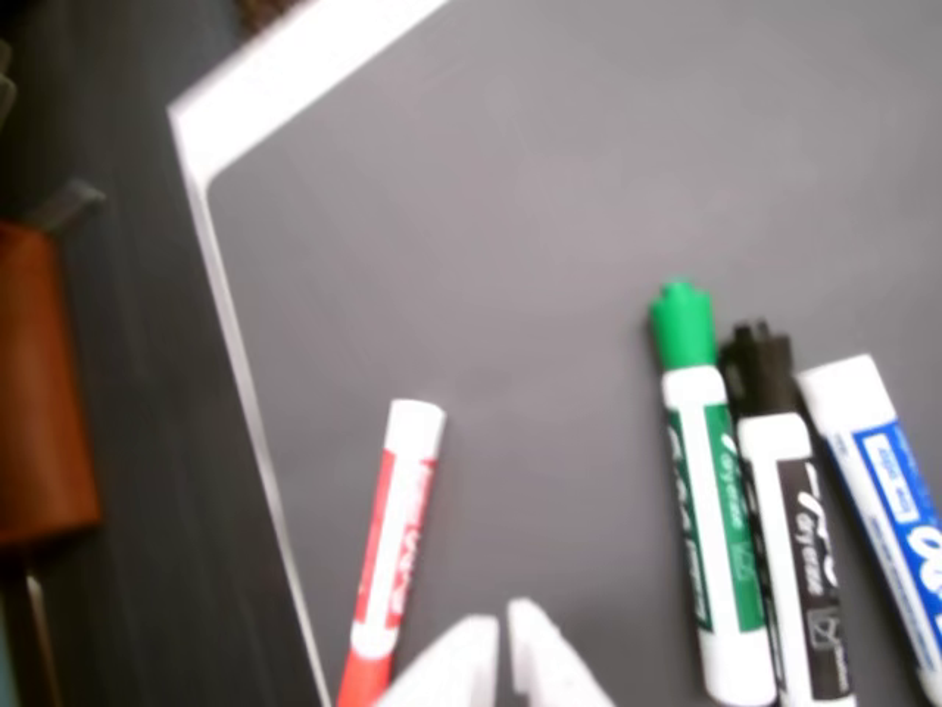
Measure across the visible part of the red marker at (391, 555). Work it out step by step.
Actual size ~ 1.9 cm
Opposite edges: (365, 551), (416, 560)
Size in the image = sqrt((416 - 365)**2 + (560 - 551)**2) = 52 px
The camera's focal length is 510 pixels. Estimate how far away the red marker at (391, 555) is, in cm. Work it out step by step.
Distance = focal length * actual size / size in the image = 510 * 1.9 / 52 = 18.6 cm
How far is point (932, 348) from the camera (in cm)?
15.1
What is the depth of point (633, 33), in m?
0.196
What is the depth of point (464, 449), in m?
0.205
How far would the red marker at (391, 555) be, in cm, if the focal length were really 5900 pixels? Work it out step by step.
Distance = focal length * actual size / size in the image = 5900 * 1.9 / 52 = 215.6 cm
